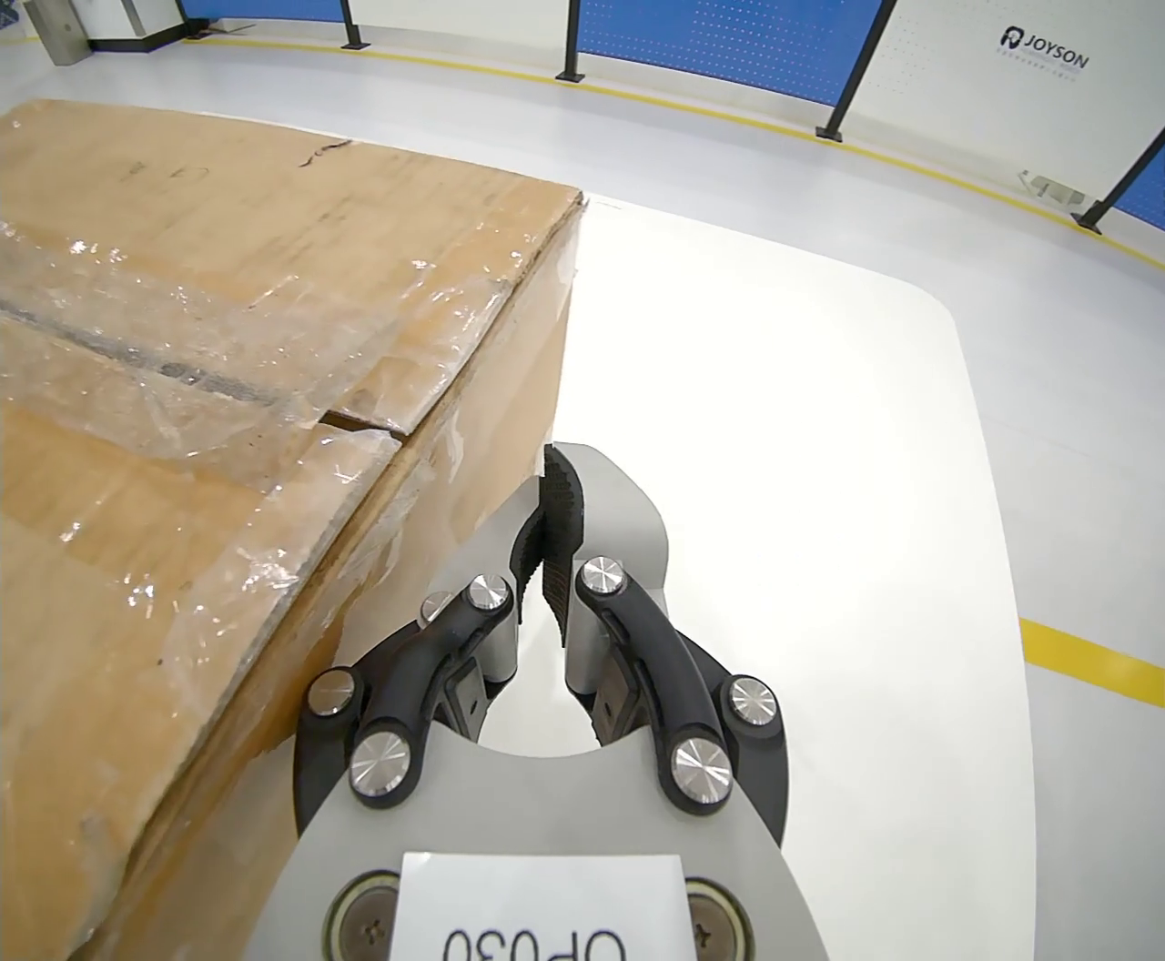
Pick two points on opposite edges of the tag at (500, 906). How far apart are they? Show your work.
Actual size ~ 3.2 cm
Endpoints: (397, 906), (687, 906)
Apparent size = 687 - 397 = 290 px
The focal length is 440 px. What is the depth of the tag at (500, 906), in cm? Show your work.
Distance = focal length * actual size / apparent size = 440 * 3.2 / 290 = 4.9 cm
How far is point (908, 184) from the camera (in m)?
1.840
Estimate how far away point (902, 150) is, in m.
2.013
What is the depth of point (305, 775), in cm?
6.4
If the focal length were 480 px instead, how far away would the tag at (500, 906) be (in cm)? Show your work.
Distance = focal length * actual size / apparent size = 480 * 3.2 / 290 = 5.3 cm
